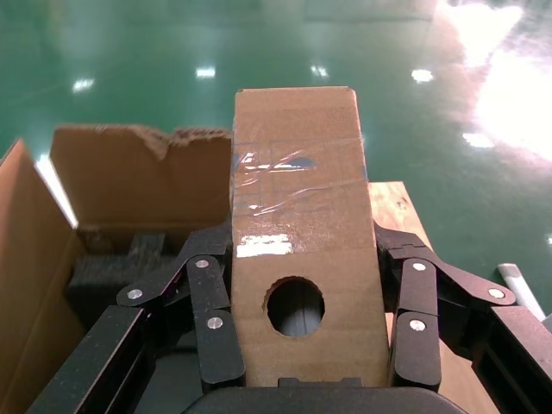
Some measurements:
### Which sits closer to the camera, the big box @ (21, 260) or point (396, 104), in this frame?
the big box @ (21, 260)

